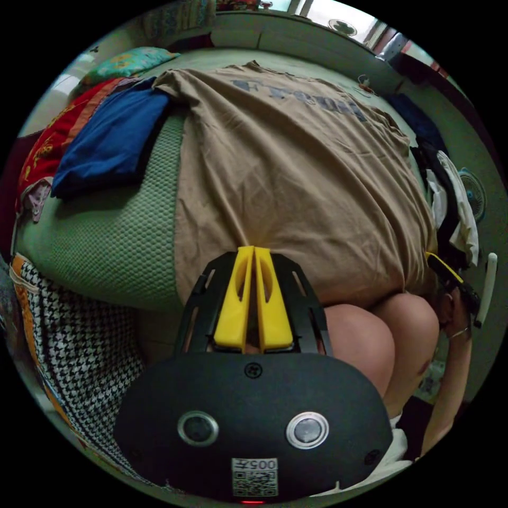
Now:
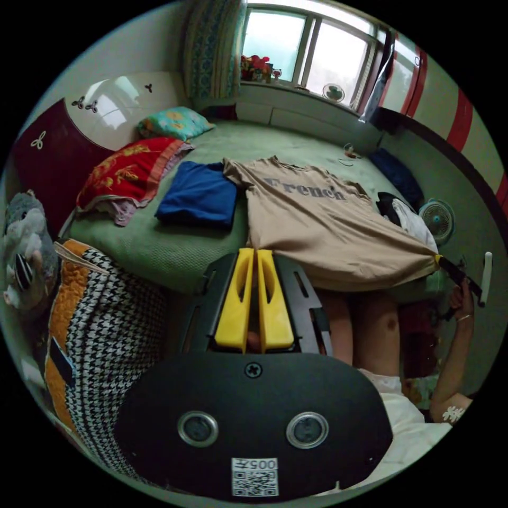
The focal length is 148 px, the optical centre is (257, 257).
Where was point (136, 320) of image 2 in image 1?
[88, 328]
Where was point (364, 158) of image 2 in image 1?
[381, 98]
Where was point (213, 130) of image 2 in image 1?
[175, 59]
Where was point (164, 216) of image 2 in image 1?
[56, 191]
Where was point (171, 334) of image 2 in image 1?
[141, 320]
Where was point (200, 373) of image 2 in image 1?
on the gripper
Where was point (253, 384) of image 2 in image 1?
on the gripper
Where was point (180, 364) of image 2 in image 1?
on the gripper
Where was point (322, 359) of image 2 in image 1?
on the gripper
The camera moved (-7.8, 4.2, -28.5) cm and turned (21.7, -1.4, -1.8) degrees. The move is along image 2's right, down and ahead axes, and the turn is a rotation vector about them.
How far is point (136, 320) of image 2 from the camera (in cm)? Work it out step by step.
Match in image 1: (88, 328)
Lens distortion: too large to triangulate
Depth by eye: about 44.5 cm
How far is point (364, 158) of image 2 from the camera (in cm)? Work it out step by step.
Match in image 1: (381, 98)
Lens distortion: too large to triangulate
Depth by eye: about 134.0 cm
